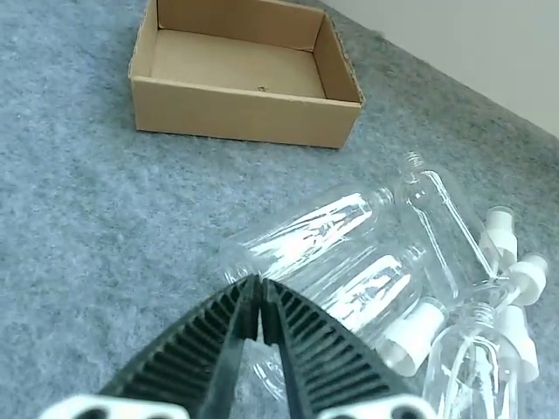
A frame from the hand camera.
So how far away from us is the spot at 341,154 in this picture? 29.9 cm
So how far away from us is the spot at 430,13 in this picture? 40.3 cm
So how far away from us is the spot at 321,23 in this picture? 36.1 cm
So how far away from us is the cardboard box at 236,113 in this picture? 26.2 cm
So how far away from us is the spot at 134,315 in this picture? 18.8 cm
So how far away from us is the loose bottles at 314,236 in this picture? 24.3 cm
